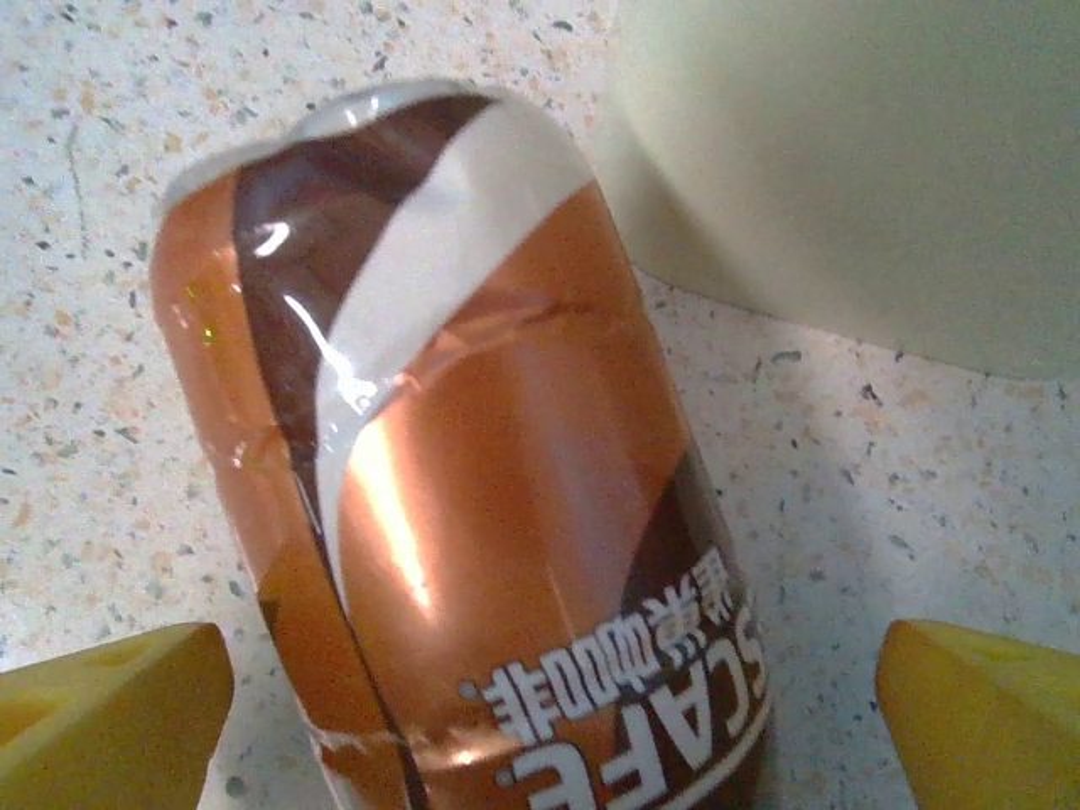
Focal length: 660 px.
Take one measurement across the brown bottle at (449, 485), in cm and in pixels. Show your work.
True size ≈ 4.9 cm
Edge pixels: (246, 558), (678, 403)
Apparent size = √((678 - 246)² + (558 - 403)²) = 459 px
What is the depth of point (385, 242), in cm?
6.0
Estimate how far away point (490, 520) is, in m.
0.06
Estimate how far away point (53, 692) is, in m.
0.07
